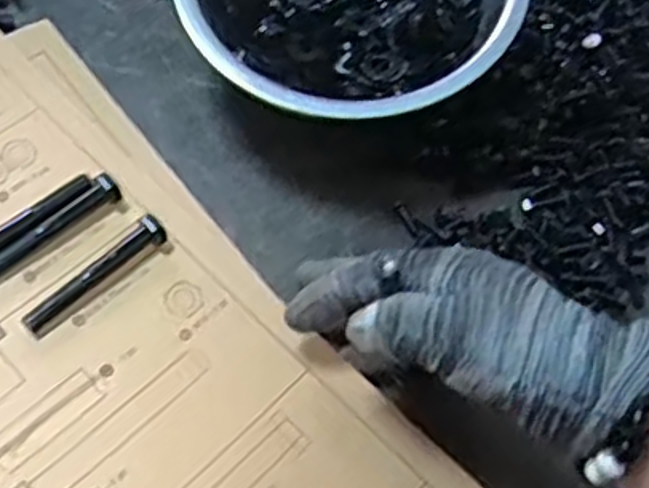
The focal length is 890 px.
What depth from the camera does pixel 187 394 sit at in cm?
38.8

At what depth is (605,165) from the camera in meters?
0.48

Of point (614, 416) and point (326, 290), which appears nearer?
point (614, 416)

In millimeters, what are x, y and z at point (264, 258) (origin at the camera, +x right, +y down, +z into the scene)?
(-30, 7, 446)

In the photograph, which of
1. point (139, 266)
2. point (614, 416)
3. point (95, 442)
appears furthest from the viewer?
point (139, 266)

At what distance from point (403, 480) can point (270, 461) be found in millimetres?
56

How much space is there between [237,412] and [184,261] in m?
0.08

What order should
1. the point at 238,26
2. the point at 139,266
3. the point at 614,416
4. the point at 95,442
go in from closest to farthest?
the point at 614,416, the point at 95,442, the point at 139,266, the point at 238,26

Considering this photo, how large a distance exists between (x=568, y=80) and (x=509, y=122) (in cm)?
3.9

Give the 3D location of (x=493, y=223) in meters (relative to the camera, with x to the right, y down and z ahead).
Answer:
(0.085, -0.011, 0.460)

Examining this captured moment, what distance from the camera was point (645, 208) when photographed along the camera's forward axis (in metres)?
0.48

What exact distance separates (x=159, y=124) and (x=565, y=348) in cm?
24.9

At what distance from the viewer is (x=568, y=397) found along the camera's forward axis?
32.6cm

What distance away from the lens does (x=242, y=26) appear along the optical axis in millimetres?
469

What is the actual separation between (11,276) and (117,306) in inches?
2.01

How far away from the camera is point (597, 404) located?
32.3 cm

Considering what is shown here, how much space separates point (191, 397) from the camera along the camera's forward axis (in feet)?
1.27

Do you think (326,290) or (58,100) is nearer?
(326,290)

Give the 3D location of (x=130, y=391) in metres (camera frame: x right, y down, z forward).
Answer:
(-0.084, 0.063, 0.385)

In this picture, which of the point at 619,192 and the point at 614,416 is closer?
the point at 614,416

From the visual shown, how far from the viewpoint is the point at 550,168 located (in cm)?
48.1

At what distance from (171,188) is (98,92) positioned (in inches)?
2.92

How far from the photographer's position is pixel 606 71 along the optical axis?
478 millimetres
